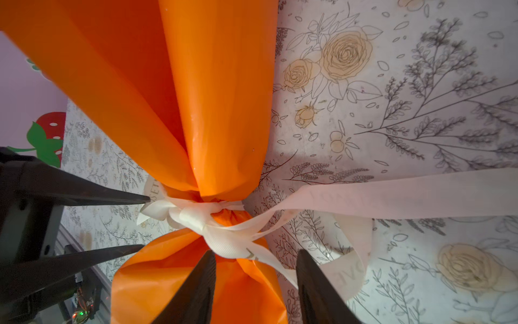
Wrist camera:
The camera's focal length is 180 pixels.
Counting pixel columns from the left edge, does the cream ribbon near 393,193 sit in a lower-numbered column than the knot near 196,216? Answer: no
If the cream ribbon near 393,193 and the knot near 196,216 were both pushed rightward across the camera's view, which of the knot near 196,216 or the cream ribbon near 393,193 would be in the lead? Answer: the cream ribbon
